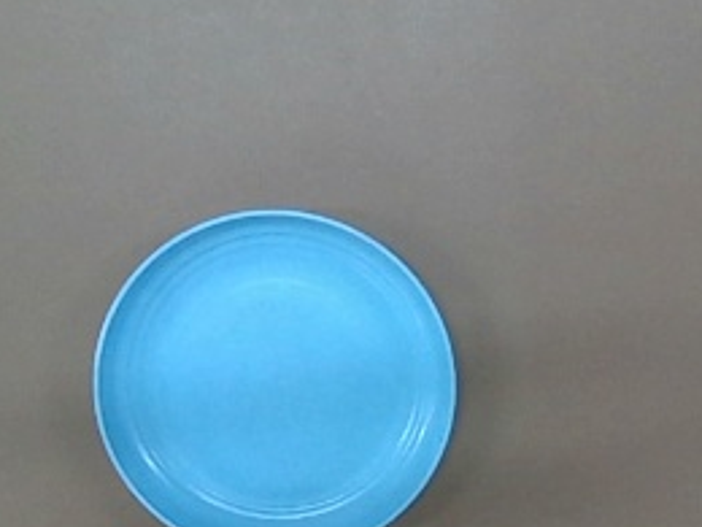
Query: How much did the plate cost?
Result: I can't tell the plate's price from a photo.
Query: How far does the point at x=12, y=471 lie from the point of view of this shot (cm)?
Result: approximately 60.7 centimeters
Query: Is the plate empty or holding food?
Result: It's empty.
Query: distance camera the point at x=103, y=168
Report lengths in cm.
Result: approximately 58.6 centimeters
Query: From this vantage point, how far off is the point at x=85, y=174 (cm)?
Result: approximately 58.6 centimeters
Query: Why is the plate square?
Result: It isn't square; it's round.
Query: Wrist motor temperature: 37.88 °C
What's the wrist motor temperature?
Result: The wrist motor temperature is 37.88 °C.
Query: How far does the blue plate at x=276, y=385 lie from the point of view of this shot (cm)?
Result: approximately 59.7 centimeters
